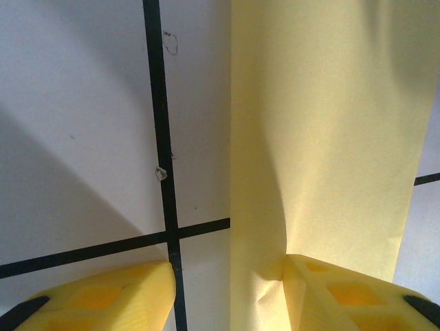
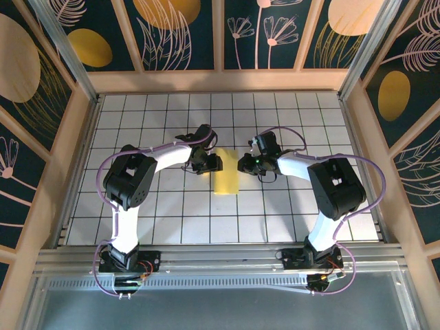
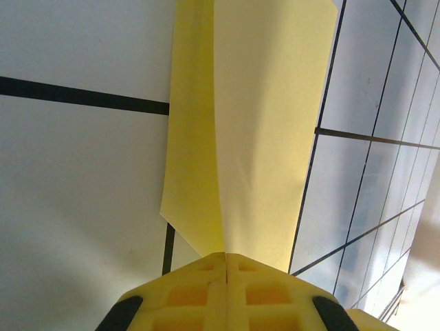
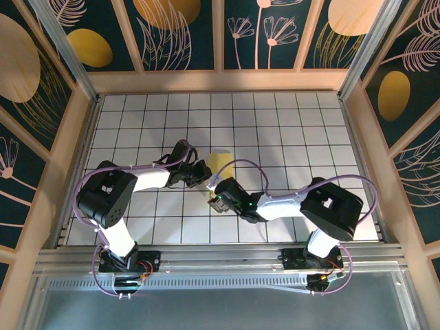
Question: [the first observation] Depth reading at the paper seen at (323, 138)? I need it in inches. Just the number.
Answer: 3.7

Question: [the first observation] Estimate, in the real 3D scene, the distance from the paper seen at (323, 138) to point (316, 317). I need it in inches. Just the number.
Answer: 2.2

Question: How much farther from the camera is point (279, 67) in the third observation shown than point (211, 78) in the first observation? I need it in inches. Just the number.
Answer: 1.9

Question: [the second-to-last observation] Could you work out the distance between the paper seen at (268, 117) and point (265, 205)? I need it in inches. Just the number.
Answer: 1.8

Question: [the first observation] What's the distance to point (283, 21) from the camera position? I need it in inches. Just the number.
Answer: 3.0

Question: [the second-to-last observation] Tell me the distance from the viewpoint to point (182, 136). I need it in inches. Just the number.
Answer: 3.7

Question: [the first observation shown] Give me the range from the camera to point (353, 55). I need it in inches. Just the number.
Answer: 3.5

